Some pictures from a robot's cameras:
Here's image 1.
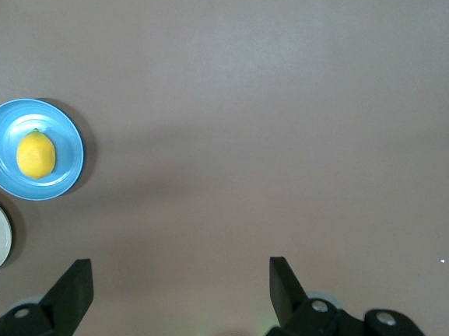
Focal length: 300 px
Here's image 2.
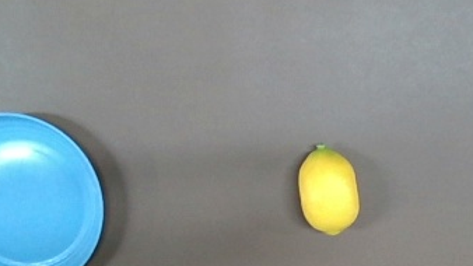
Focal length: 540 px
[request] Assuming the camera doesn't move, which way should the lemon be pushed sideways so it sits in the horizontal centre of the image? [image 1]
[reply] right
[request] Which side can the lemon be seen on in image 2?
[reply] right
